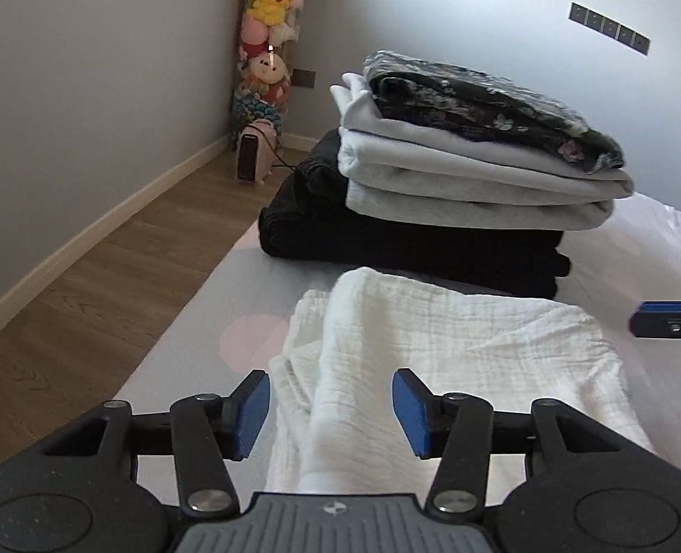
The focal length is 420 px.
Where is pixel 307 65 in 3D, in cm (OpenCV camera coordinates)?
(-15.2, -98.9, 176.2)

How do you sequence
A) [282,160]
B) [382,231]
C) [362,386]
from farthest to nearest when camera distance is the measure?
[282,160] → [382,231] → [362,386]

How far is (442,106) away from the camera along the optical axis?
0.985 feet

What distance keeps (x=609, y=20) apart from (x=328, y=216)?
72.87 inches

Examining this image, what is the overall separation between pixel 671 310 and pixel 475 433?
235 millimetres

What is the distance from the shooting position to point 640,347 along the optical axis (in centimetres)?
38.1

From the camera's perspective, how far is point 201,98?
148.6cm

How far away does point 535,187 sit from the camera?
0.318 metres

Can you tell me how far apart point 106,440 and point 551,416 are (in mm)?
99

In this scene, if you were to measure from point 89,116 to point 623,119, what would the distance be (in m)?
2.098

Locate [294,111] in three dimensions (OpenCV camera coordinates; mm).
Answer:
(-219, -801, 1899)

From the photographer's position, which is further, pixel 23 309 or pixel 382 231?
pixel 23 309

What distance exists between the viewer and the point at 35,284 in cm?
89.6

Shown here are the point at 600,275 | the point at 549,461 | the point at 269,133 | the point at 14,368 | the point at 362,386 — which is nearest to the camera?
the point at 549,461

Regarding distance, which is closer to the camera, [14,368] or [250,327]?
[250,327]

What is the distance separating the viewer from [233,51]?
1591mm

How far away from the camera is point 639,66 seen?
1.341 metres

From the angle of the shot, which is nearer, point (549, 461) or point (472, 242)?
point (549, 461)

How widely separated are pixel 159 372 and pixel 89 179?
1036 millimetres

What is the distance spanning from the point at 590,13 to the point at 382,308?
74.79 inches

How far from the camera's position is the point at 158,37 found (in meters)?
1.106

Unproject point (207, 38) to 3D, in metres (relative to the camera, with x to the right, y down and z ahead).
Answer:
(-0.514, -0.931, 1.367)

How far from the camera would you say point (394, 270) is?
419 millimetres
